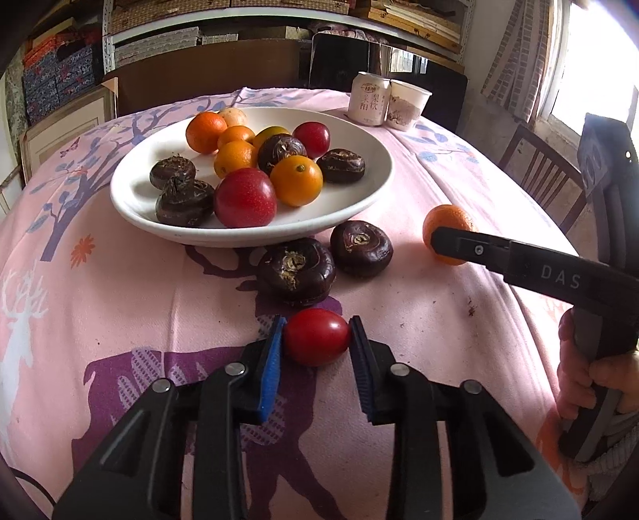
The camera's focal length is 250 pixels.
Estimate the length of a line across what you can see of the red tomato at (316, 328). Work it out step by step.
Physical size ≈ 2.8 cm
Endpoints: (316, 308), (316, 367)
Apparent size = 367 - 308 = 59 px
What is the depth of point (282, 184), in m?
0.153
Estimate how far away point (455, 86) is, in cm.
95.5
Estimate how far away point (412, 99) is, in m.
0.311
